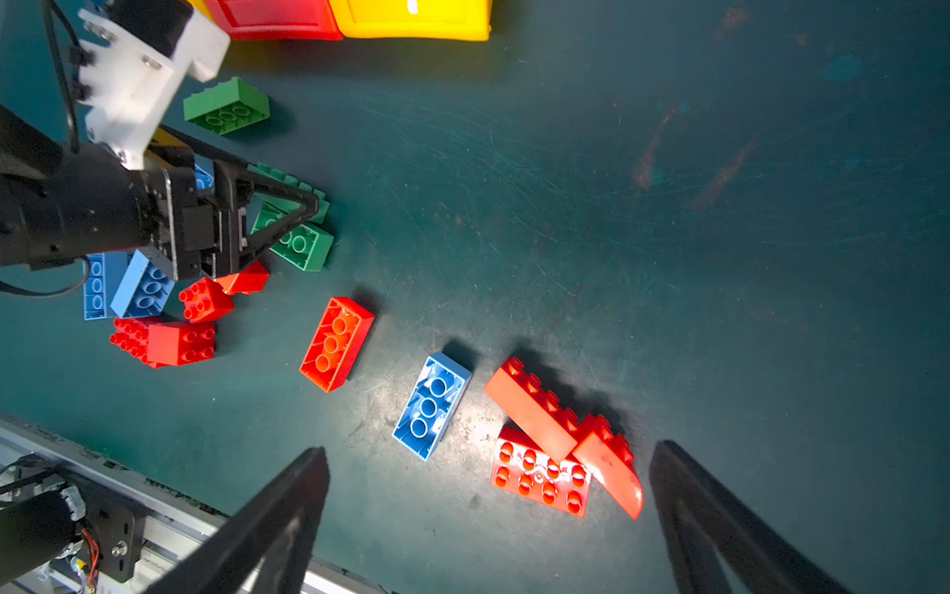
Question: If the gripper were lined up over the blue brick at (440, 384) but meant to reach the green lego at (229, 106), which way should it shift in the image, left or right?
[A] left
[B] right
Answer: [A]

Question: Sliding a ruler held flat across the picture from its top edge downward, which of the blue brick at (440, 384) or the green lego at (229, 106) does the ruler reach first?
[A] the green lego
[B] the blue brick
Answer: [A]

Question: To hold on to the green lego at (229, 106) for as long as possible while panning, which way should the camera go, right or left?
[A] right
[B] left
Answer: [B]

